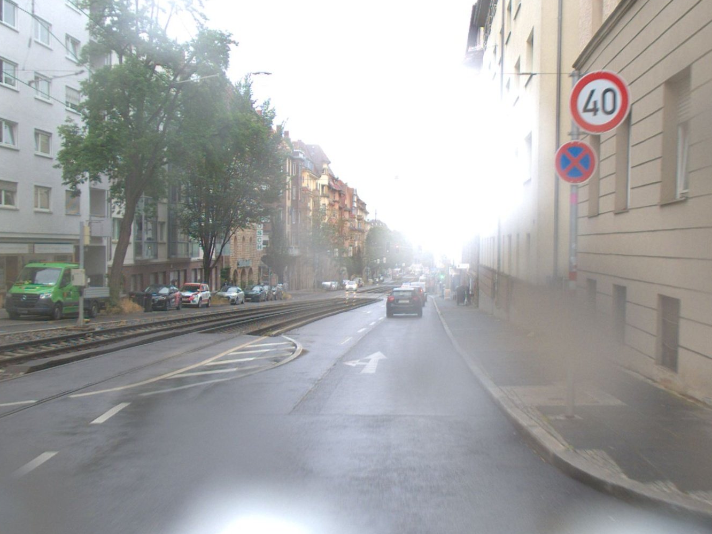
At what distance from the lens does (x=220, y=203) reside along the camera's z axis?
63182 mm

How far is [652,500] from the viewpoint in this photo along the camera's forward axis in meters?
5.76

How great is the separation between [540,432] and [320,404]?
10.3 feet

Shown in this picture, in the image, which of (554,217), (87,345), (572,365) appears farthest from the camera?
(554,217)

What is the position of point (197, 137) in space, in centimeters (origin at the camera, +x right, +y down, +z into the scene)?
(-758, -592, 4150)

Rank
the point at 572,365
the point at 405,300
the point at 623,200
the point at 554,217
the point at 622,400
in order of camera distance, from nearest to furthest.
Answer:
the point at 622,400 < the point at 572,365 < the point at 623,200 < the point at 554,217 < the point at 405,300

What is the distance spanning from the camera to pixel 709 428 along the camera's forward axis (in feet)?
25.3

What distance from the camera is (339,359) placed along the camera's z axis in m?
16.3

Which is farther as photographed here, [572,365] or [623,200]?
[623,200]

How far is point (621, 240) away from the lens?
14240 mm

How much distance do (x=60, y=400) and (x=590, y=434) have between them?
6426 mm

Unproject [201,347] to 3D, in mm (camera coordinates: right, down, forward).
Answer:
(-3342, 1656, 18689)

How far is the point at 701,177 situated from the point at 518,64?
3.14 m

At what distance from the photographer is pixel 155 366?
14.6 m

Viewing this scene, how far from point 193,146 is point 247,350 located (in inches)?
1173

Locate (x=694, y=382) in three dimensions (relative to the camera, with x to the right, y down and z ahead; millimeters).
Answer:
(4022, 1312, 10180)

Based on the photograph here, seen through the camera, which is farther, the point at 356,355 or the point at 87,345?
the point at 87,345

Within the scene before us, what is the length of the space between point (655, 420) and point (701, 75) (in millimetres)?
4259

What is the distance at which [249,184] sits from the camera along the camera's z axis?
197 ft

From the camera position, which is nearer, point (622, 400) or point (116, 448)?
point (116, 448)

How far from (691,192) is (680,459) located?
16.0 ft

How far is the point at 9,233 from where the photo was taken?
40.3 m

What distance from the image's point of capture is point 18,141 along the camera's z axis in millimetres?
41204
